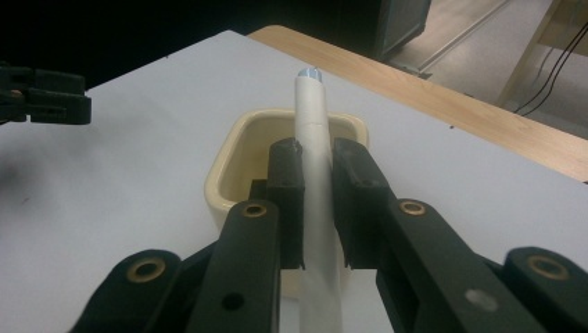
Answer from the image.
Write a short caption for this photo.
Gripper holding a white pen-like stick by a cream container
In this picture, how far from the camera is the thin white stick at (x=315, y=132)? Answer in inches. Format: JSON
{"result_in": 4.1}
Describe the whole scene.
A black gripper holds a white, pen-like stick upright between its fingers, in front of a cream-coloured, open-topped container. The container sits on a white surface with a wooden edge beyond it, and part of another black device is visible at the left. In the background there is a grey floor with some dark cables at the upper right.
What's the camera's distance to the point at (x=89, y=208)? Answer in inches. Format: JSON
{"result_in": 10.9}
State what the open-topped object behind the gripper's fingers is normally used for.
Holding or storing small items
